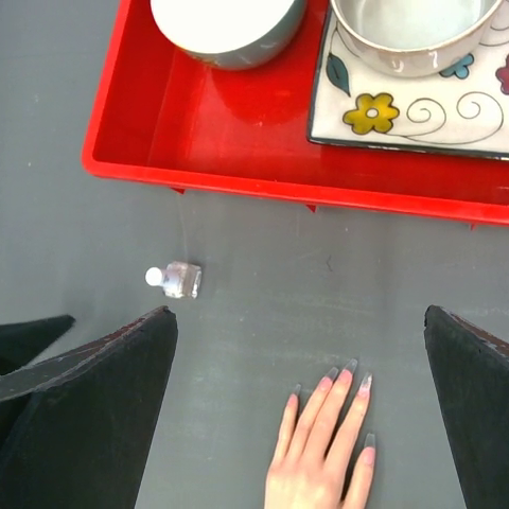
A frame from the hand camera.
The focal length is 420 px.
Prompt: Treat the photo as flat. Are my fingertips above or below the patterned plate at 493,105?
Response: In the photo, the fingertips are below the patterned plate at 493,105.

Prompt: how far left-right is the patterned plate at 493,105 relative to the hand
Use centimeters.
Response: 16.2 cm right or so.

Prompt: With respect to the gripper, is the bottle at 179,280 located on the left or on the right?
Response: Left, no doubt.

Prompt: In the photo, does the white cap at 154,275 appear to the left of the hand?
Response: yes

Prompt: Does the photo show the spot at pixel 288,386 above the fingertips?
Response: No.

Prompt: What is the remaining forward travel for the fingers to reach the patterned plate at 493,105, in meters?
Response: It's 0.247 m.

